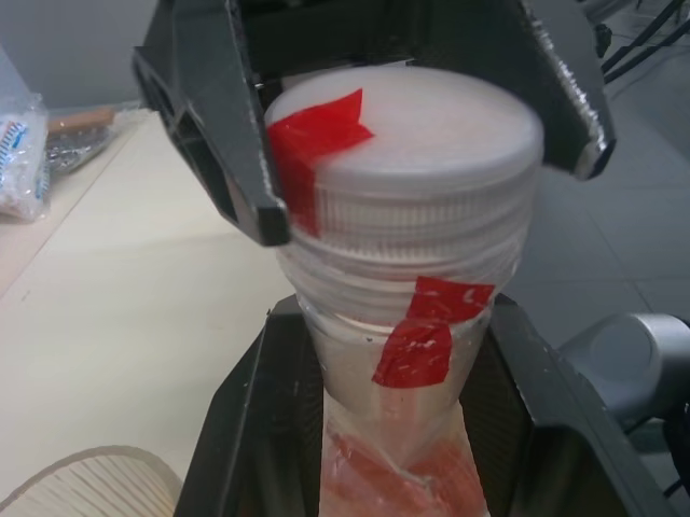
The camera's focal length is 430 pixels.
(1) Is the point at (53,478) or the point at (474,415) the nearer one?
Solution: The point at (474,415).
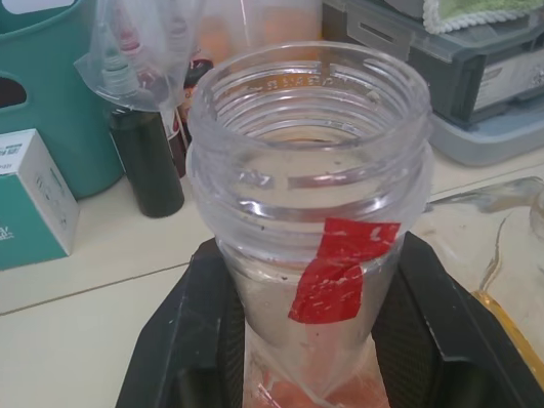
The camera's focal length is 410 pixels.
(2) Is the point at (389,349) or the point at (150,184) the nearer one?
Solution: The point at (389,349).
